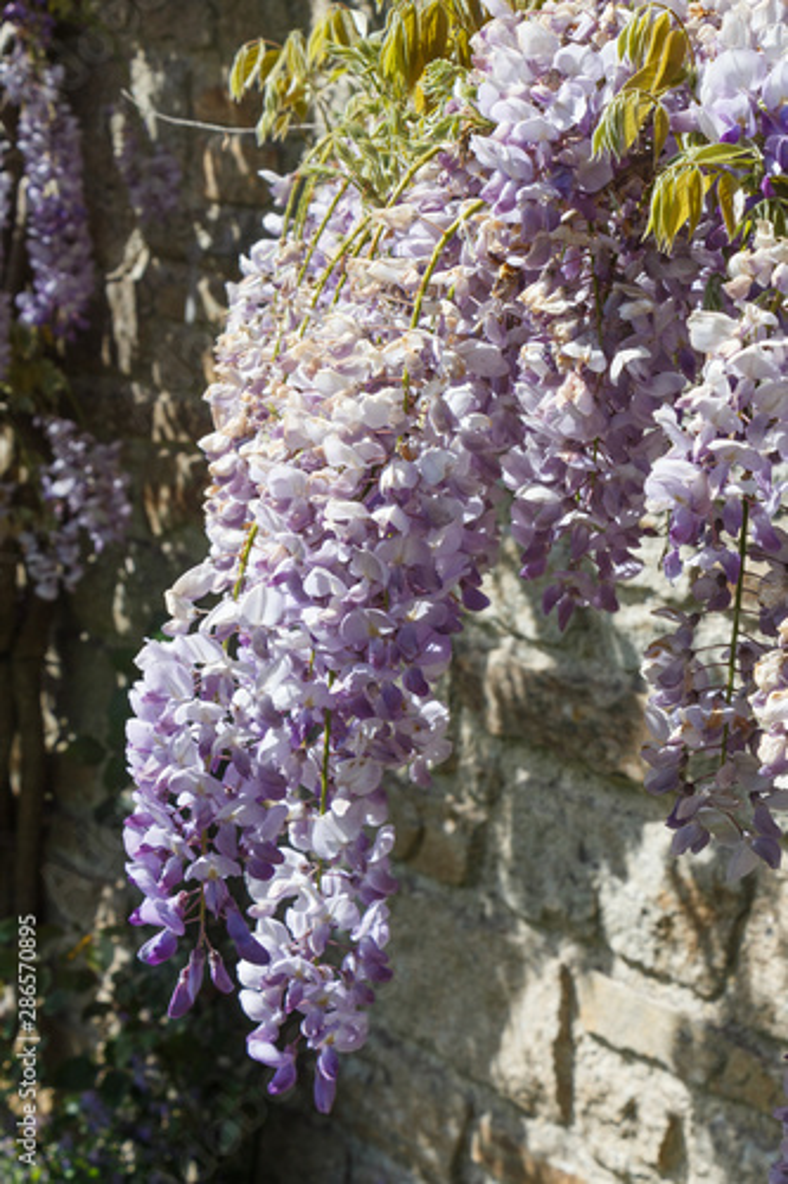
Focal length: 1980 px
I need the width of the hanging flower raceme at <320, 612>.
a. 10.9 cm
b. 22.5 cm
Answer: a. 10.9 cm
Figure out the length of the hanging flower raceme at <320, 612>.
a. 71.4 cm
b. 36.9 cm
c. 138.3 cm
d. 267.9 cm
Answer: b. 36.9 cm
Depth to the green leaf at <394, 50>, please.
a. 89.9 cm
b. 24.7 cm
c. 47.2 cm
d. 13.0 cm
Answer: a. 89.9 cm
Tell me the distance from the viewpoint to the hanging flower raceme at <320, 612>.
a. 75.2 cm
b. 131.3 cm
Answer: a. 75.2 cm
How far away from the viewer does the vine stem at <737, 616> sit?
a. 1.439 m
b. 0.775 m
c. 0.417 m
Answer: b. 0.775 m
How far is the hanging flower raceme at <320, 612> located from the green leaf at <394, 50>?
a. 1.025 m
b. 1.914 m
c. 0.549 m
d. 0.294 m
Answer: d. 0.294 m
